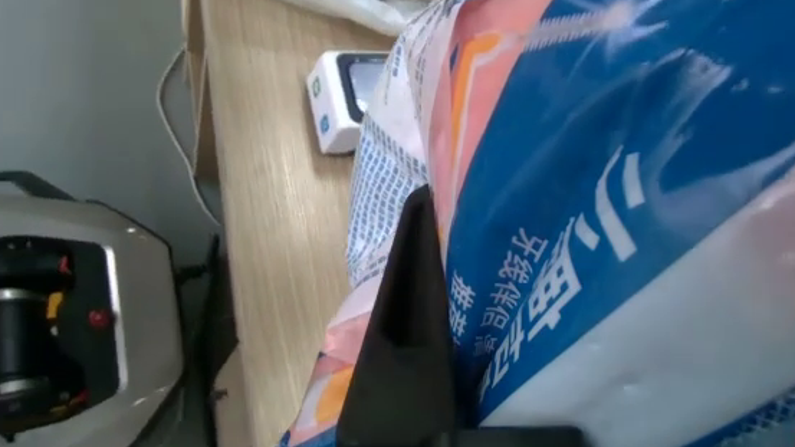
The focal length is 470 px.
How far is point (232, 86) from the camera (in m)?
0.48
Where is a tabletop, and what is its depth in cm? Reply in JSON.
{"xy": [245, 260], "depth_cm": 42.0}
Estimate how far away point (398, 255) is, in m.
0.09
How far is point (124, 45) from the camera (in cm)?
119.6
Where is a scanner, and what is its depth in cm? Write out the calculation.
Position in the image: (334, 101)
Endpoints: (319, 148), (353, 51)
Size in pixels = √((353 - 319)² + (148 - 51)²) = 103 px
Physical size ≈ 10.6 cm
Depth = focal length · physical size / size in pixels = 470 · 10.6 / 103 = 48.4 cm
